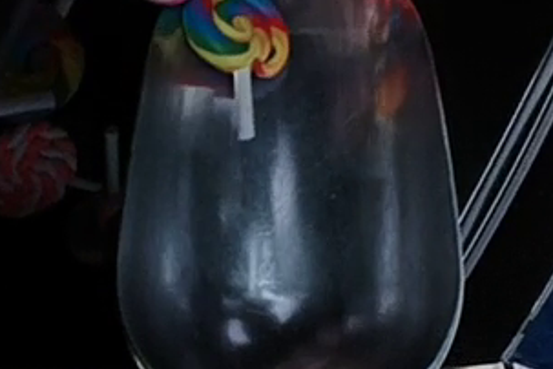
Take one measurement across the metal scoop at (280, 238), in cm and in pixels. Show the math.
True size ≈ 6.1 cm
Opposite edges: (119, 262), (455, 214)
Size in pixels = √((455 − 119)² + (262 − 214)²) = 339 px
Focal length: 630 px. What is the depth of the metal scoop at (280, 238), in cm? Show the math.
Distance from the camera = focal length × true size ÷ size in pixels = 630 × 6.1 ÷ 339 = 11.3 cm
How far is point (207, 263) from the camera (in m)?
0.111
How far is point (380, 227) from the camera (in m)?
0.115
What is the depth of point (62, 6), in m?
0.121
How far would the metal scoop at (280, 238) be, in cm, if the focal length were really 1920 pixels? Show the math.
Distance from the camera = focal length × true size ÷ size in pixels = 1920 × 6.1 ÷ 339 = 34.5 cm
